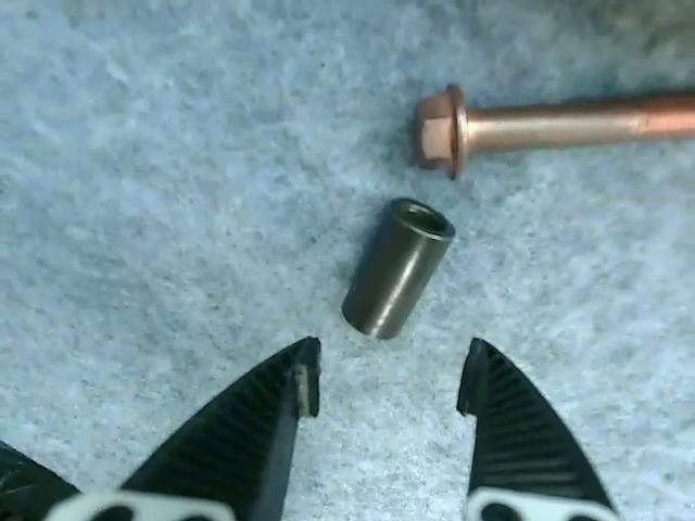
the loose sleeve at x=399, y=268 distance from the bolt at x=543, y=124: 4.8 centimetres
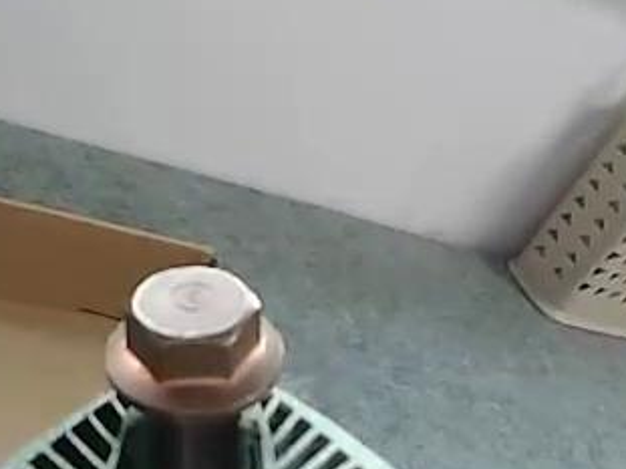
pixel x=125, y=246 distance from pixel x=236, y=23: 18.7 centimetres
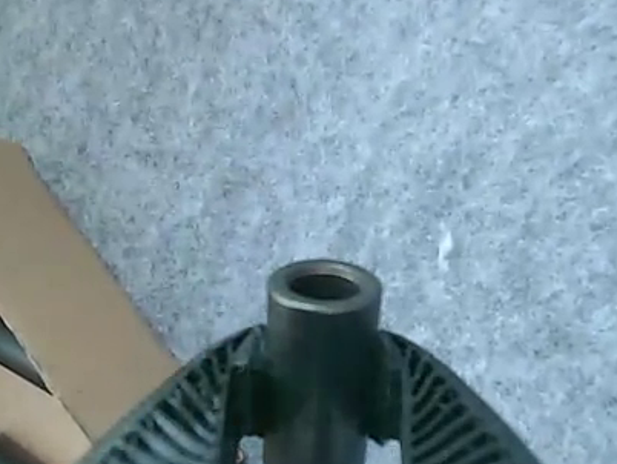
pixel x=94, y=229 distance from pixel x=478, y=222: 13.7 centimetres
